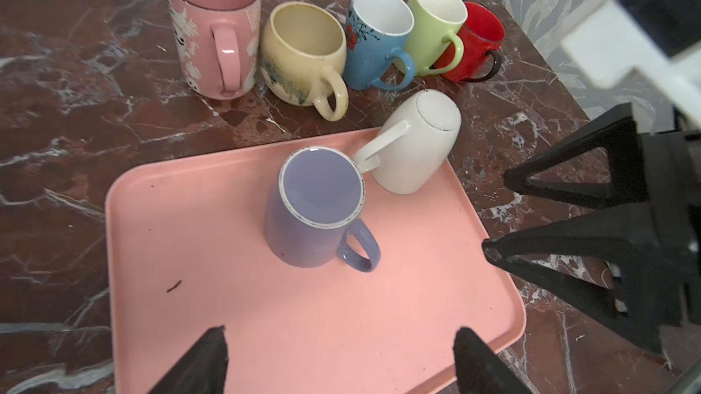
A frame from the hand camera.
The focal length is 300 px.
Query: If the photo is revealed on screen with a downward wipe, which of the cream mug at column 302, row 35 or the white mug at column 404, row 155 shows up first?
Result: the cream mug
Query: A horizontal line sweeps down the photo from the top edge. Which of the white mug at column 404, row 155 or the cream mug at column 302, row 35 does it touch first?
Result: the cream mug
